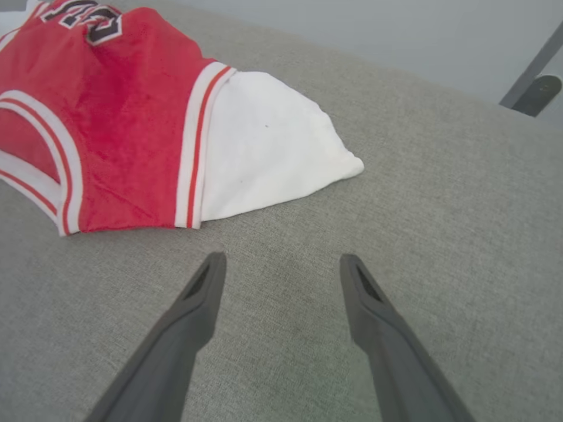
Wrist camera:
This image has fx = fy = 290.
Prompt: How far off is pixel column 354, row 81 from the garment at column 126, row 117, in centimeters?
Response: Approximately 20.1 cm.

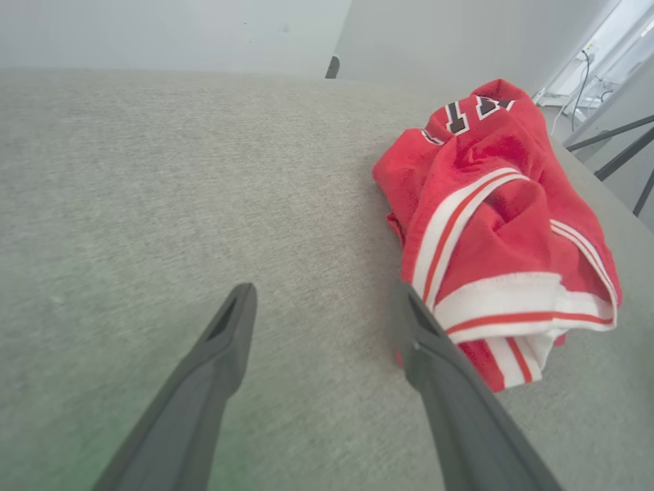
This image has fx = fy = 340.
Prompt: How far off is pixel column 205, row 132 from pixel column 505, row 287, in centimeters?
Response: Approximately 19.4 cm.

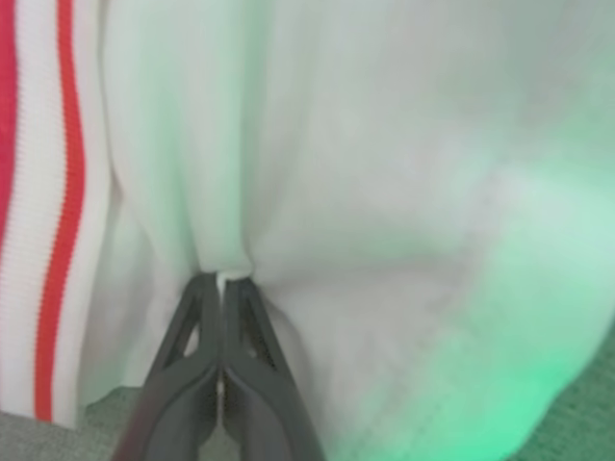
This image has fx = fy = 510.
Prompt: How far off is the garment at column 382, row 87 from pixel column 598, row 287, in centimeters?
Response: Approximately 3.7 cm.

